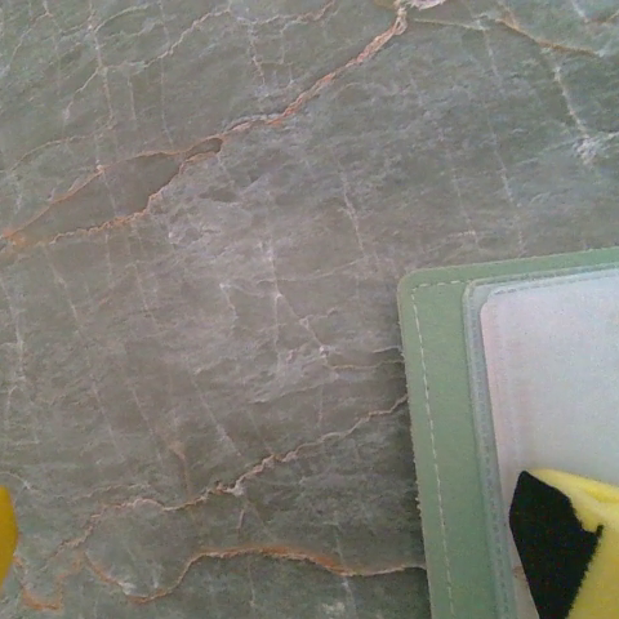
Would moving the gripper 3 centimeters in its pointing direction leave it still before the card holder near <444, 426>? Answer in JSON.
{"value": false}
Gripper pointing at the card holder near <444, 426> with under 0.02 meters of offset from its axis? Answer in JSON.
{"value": false}
